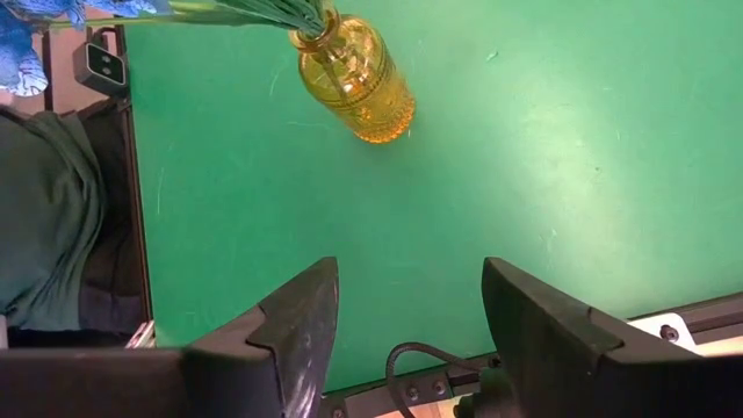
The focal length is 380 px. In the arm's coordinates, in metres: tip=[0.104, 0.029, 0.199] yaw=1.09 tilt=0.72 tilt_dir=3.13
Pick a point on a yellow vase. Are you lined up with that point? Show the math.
Yellow vase: pixel (352, 77)
Spot straight below the gripper: (488, 298)
Error right in the picture ≈ -0.055 m
Error up in the picture ≈ 0.126 m
Picture right, in the arm's axes = (cos(yaw), sin(yaw)) = (cos(1.09), sin(1.09)) = (0.462, 0.887)
Picture up, in the arm's axes = (-sin(yaw), cos(yaw)) = (-0.887, 0.462)
Move = error right × picture right + error up × picture up = -0.055 × (0.462, 0.887) + 0.126 × (-0.887, 0.462) = (-0.137, 0.009) m
Target = tip + move = (0.104, 0.029) + (-0.137, 0.009) = (-0.033, 0.038) m
Distance to move = √((-0.137)² + 0.009²) = 0.137 m
Lined up (within 0.02 m)? 0.137 ≥ 0.02, so no
